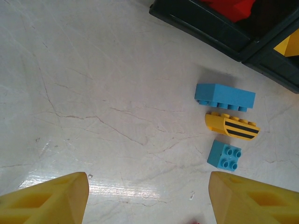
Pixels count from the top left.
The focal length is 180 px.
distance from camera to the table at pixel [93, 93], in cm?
Approx. 17.5 centimetres

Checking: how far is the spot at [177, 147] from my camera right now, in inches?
Approx. 8.7 inches

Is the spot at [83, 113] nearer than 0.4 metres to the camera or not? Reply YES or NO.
YES

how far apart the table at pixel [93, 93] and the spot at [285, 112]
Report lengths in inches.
Approx. 11.7 inches

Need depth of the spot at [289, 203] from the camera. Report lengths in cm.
Approx. 6.1 centimetres

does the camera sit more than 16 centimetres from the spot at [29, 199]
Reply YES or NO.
NO

